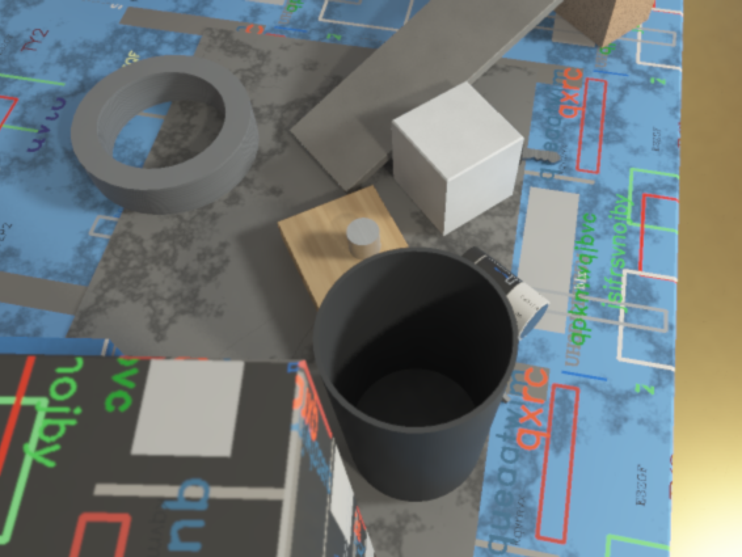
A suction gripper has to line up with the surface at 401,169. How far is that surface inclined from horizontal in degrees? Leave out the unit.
90
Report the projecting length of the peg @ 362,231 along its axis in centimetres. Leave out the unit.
1.5
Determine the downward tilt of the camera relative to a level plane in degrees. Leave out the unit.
60
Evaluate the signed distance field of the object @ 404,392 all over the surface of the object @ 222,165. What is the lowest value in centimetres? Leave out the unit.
15.3
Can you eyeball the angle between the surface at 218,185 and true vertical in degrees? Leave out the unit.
0
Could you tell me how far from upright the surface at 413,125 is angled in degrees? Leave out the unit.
90
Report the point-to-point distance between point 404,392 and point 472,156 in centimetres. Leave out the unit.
12.8
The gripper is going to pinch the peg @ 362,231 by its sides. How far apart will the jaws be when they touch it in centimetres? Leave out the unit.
1.7
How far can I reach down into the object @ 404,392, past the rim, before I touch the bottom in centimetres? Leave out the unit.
10.9
